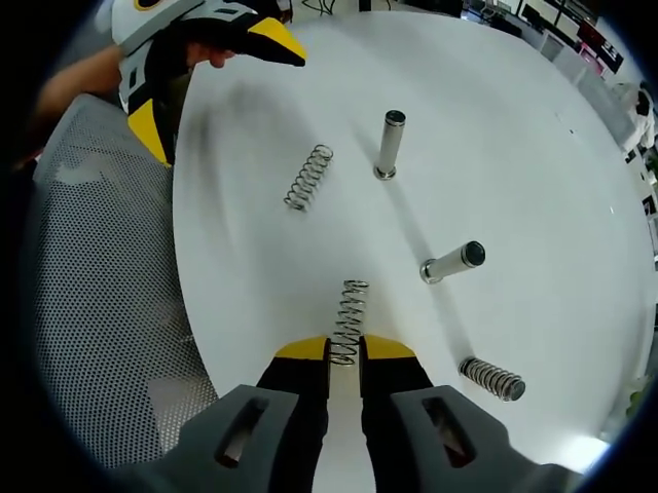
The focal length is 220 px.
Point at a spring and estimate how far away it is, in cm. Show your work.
Location: (350, 320)
Edges: (336, 320), (362, 325)
Size in the image = √((362 − 336)² + (325 − 320)²) = 26 px
Real size ≈ 1.6 cm
Distance = focal length × real size ÷ size in the image = 220 × 1.6 ÷ 26 = 13.5 cm
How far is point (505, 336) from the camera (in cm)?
11.5
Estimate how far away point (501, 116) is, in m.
0.175
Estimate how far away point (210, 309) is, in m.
0.136
